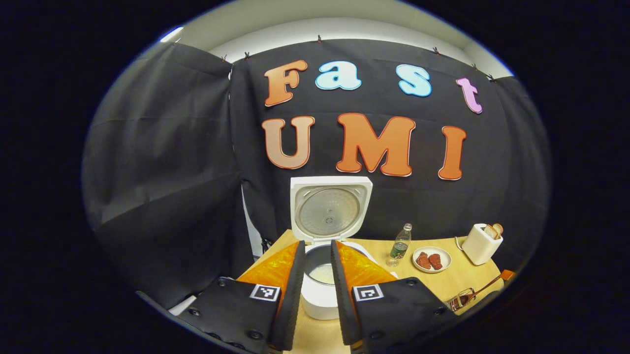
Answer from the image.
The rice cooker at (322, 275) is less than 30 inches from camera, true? Yes
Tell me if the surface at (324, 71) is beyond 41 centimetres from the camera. Yes
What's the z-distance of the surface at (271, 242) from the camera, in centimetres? 108.1 centimetres
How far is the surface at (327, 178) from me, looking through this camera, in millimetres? 407 millimetres
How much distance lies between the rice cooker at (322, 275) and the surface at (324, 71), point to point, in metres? 1.005 metres
